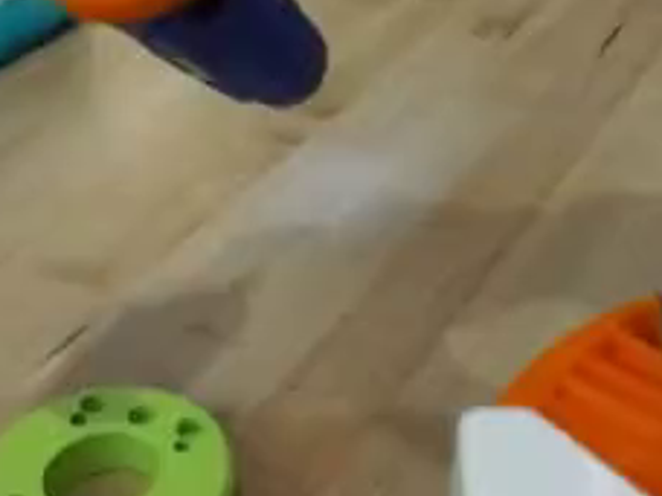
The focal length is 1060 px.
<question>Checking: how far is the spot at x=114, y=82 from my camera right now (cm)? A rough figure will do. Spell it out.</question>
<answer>sixty-four centimetres</answer>
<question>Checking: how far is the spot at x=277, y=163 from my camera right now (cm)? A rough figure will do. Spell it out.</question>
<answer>fifty-six centimetres</answer>
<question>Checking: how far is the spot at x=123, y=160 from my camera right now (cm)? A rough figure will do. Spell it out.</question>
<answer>fifty-seven centimetres</answer>
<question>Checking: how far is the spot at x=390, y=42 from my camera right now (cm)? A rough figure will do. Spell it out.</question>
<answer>sixty-eight centimetres</answer>
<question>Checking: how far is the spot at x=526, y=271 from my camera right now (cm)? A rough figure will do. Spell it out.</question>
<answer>forty-eight centimetres</answer>
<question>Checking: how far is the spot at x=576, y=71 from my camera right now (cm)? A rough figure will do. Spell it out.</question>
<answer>sixty-four centimetres</answer>
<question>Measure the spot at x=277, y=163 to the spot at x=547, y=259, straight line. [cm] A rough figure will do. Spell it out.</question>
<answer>sixteen centimetres</answer>
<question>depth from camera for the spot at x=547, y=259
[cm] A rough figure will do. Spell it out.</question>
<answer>forty-eight centimetres</answer>
